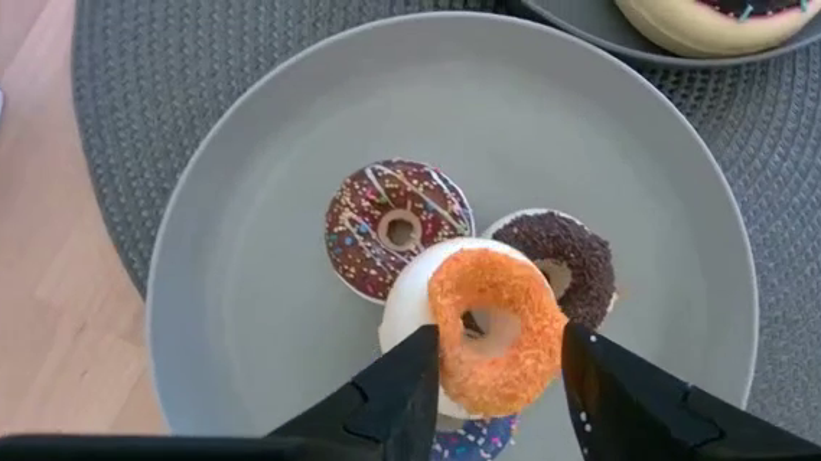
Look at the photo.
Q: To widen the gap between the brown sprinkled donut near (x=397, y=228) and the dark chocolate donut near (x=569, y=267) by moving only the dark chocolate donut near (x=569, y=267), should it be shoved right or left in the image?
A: right
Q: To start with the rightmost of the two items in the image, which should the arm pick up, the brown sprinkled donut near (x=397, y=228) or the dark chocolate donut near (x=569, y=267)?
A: the dark chocolate donut
